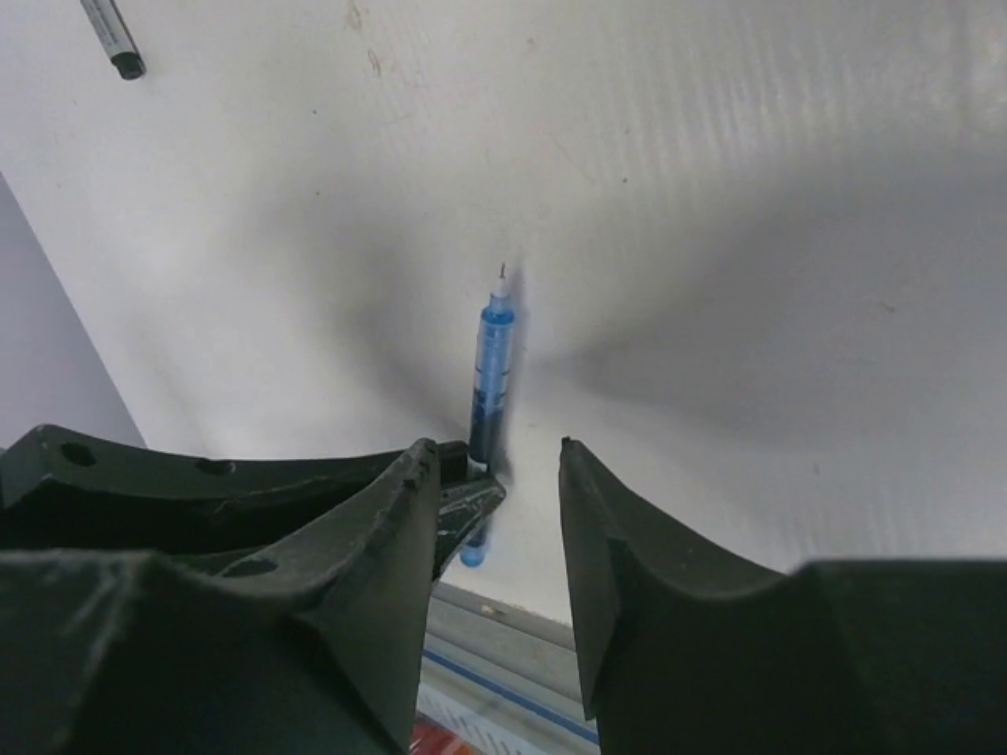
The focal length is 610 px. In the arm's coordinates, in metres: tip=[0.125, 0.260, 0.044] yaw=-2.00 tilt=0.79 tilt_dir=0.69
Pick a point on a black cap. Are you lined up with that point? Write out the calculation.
Black cap: at (131, 66)
Going straight down, the gripper lands at: (571, 405)
Offset right in the image ≈ -0.229 m
Offset up in the image ≈ 0.070 m
Image right, in the arm's axes = (cos(yaw), sin(yaw)) = (cos(-2.00), sin(-2.00)) = (-0.416, -0.909)
Image up, in the arm's axes = (-sin(yaw), cos(yaw)) = (0.909, -0.416)
Move = offset right × image right + offset up × image up = -0.229 × (-0.416, -0.909) + 0.070 × (0.909, -0.416) = (0.159, 0.179) m
New position = tip + move = (0.125, 0.260) + (0.159, 0.179) = (0.284, 0.439) m
Distance to move = √(0.159² + 0.179²) = 0.239 m
Lined up (within 0.02 m)? 0.239 ≥ 0.02, so no
